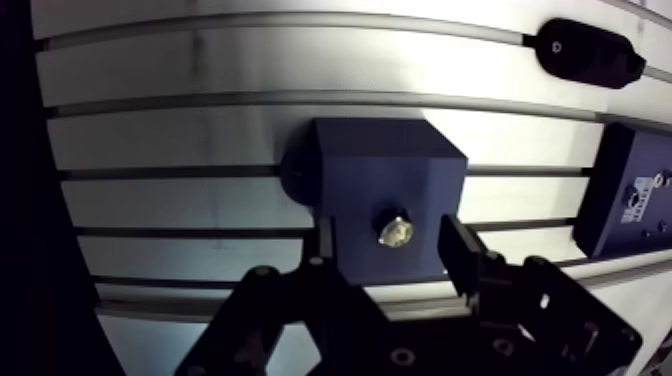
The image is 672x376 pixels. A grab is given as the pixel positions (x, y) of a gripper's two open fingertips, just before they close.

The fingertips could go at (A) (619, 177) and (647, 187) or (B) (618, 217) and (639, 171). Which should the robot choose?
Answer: B

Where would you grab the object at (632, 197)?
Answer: [[619, 213], [638, 176]]

